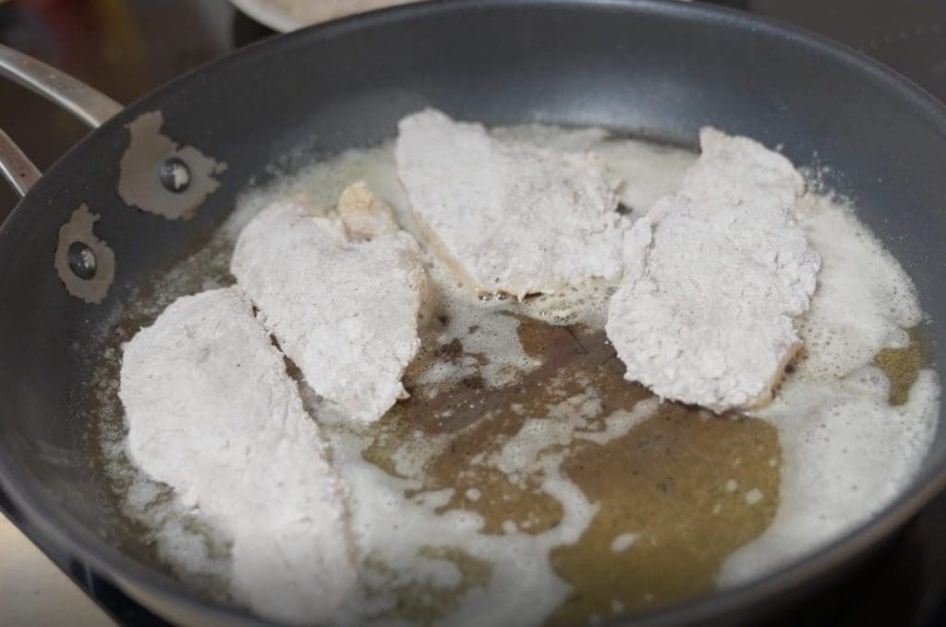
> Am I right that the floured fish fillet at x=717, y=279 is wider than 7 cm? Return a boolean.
False
